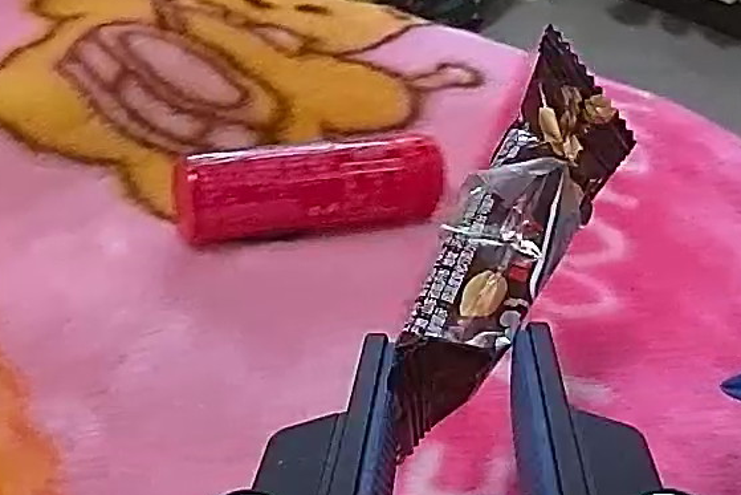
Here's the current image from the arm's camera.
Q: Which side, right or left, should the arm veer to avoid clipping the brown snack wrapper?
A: Left
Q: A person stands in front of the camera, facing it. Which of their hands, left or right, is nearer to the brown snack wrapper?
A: Left
